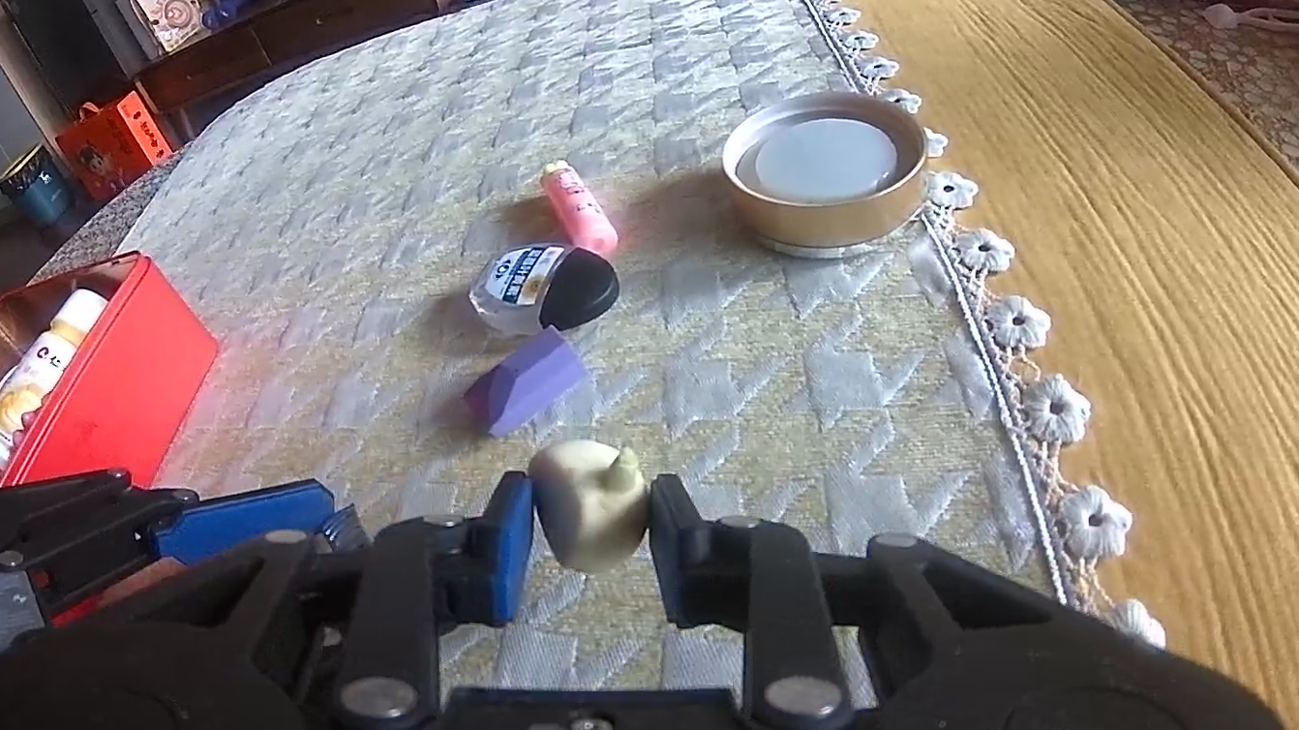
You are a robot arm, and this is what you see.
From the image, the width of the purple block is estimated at 19 millimetres.
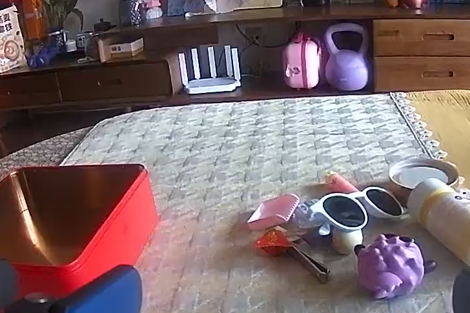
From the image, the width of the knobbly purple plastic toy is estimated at 50 millimetres.
